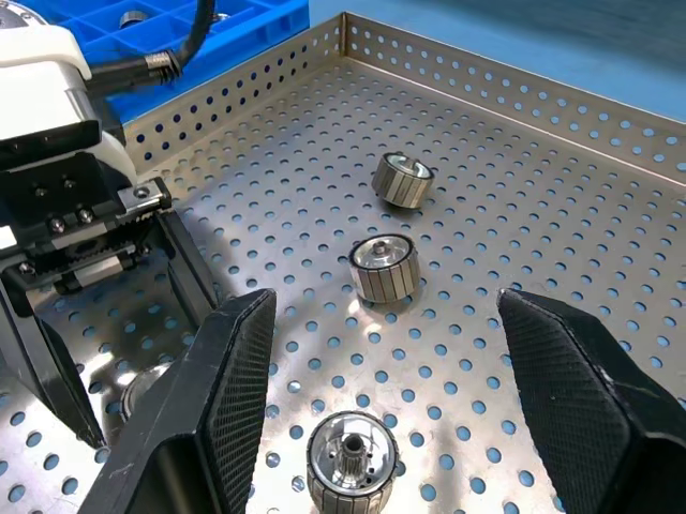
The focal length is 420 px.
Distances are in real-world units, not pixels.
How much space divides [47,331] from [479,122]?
12.92 inches

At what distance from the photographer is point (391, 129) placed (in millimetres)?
339

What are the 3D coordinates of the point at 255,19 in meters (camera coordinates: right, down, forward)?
(-0.066, -0.191, 0.332)

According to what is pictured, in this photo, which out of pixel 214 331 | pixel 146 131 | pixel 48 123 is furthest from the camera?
pixel 146 131

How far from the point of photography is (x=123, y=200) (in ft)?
0.554

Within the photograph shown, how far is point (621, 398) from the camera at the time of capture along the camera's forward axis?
2.40 inches

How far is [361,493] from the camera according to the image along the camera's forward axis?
0.492 feet

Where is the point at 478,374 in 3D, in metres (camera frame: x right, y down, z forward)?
(0.070, 0.057, 0.209)

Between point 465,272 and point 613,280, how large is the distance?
8.6cm

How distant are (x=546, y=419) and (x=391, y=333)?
14.5 cm

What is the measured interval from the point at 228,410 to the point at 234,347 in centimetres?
1.1

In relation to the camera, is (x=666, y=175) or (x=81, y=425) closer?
(x=81, y=425)

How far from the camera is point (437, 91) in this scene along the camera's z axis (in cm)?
37.4

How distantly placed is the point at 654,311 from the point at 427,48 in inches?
10.49

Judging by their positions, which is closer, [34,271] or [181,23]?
[34,271]

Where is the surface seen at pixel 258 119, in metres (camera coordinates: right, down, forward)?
(-0.066, -0.117, 0.350)

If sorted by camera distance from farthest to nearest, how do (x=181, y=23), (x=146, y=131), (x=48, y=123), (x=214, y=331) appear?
(x=181, y=23)
(x=146, y=131)
(x=48, y=123)
(x=214, y=331)

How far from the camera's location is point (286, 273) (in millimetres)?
249

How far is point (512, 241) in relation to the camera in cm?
26.6

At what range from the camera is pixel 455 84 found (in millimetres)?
363

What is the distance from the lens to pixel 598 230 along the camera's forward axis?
0.887ft

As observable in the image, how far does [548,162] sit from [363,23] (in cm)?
20.6

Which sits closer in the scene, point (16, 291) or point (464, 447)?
point (16, 291)
